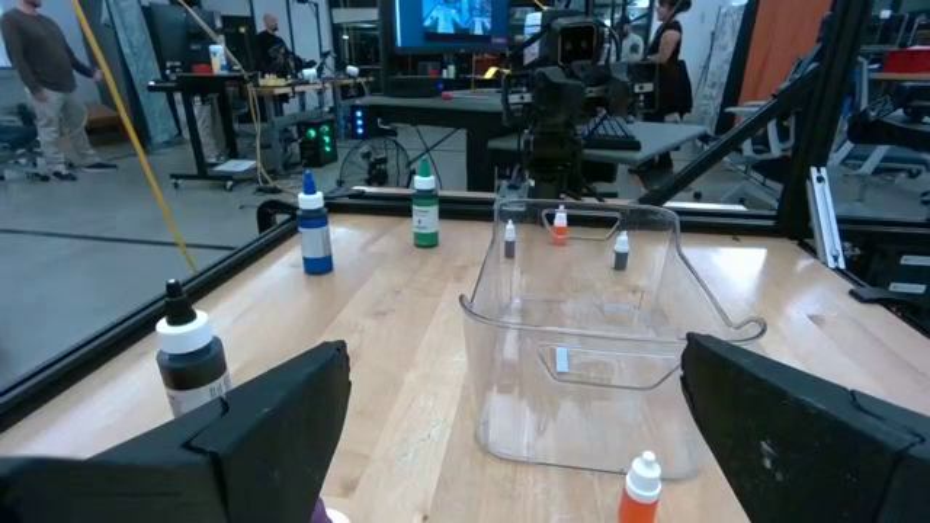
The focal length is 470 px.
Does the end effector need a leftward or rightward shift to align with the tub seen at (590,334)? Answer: Right, that's it.
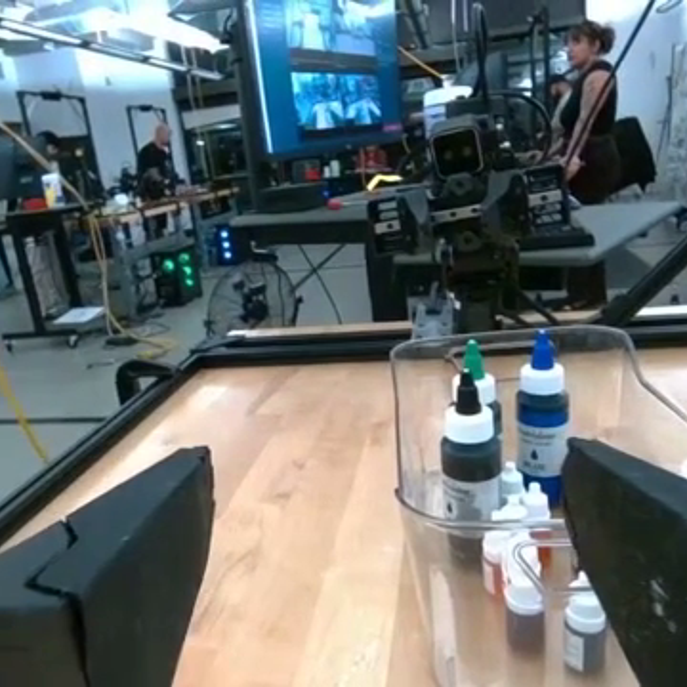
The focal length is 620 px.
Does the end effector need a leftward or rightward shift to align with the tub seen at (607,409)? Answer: Right, that's it.
